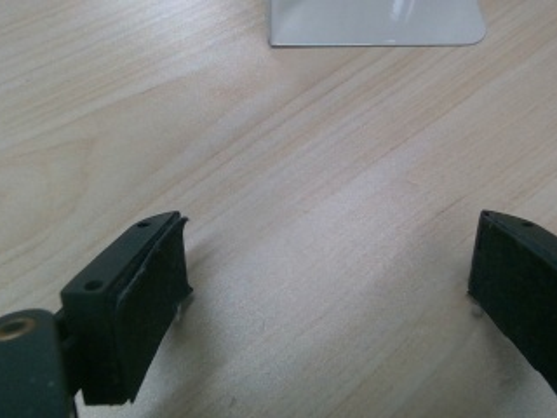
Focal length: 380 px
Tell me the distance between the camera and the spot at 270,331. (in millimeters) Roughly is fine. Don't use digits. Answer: one hundred millimetres
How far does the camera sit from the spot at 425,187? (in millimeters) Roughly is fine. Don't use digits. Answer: one hundred seventeen millimetres
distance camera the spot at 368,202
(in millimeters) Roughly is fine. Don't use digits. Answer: one hundred fifteen millimetres
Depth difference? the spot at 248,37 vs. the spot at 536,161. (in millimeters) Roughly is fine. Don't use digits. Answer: twenty-eight millimetres
